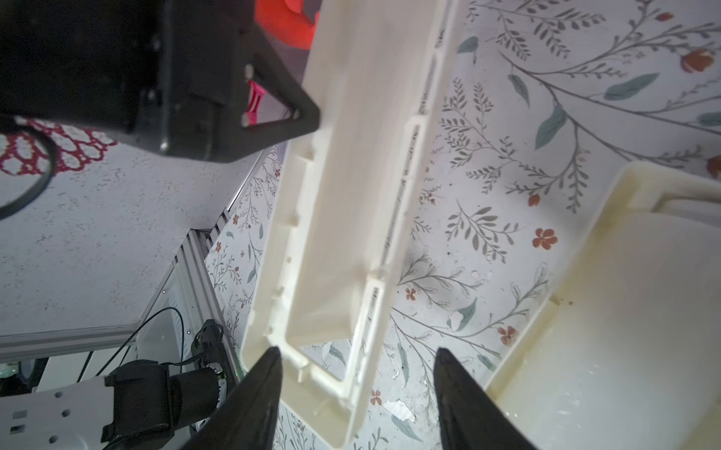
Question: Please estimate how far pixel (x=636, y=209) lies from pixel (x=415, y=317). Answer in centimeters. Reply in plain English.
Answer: The direct distance between pixel (x=636, y=209) and pixel (x=415, y=317) works out to 17.6 centimeters.

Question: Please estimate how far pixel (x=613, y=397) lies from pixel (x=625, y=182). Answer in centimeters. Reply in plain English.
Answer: The direct distance between pixel (x=613, y=397) and pixel (x=625, y=182) works out to 11.1 centimeters.

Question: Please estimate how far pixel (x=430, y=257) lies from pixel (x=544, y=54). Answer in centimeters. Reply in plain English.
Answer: The direct distance between pixel (x=430, y=257) and pixel (x=544, y=54) works out to 20.6 centimeters.

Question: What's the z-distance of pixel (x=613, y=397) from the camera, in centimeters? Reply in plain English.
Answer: In camera coordinates, pixel (x=613, y=397) has a depth of 13.7 centimeters.

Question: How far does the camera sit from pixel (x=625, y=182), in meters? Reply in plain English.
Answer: The z-distance from the camera to pixel (x=625, y=182) is 0.142 meters.

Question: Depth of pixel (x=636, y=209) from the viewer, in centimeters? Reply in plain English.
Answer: From the viewpoint of this photo, pixel (x=636, y=209) is 14.5 centimeters away.

